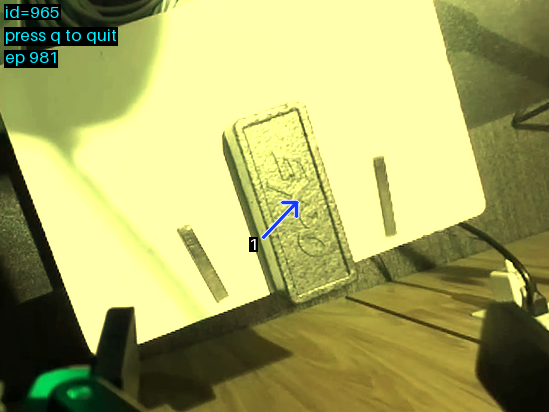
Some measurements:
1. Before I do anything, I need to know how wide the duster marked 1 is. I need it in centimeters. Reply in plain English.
It's about 6.1 cm across.
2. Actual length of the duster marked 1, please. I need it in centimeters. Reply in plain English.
I'd say 12.9 cm.
